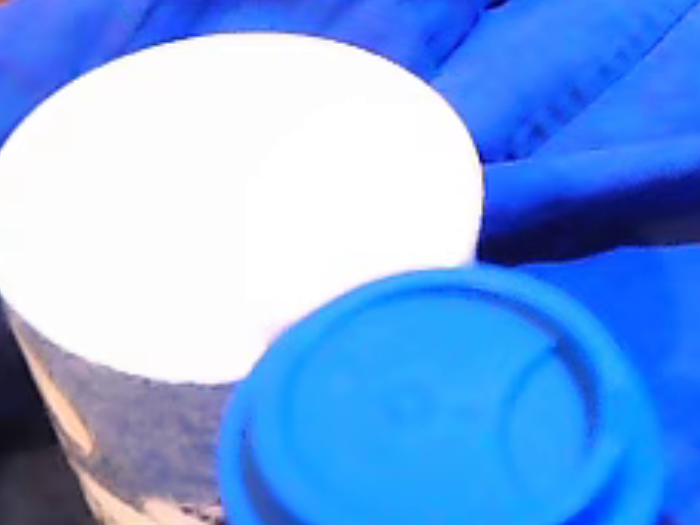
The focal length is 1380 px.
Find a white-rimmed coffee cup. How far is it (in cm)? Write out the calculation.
Pixel: (228, 194)
Edge pixels: (44, 400), (377, 55)
Apparent span = sqrt((377 - 44)^2 + (400 - 55)^2) = 479 px
Real span: about 8.6 cm
Distance from the camera = focal length * real span / apparent span = 1380 * 8.6 / 479 = 24.8 cm
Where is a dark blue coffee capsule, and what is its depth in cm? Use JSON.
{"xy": [443, 455], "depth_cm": 10.4}
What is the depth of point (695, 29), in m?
0.344
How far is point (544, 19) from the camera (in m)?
0.356
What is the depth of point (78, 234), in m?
0.228
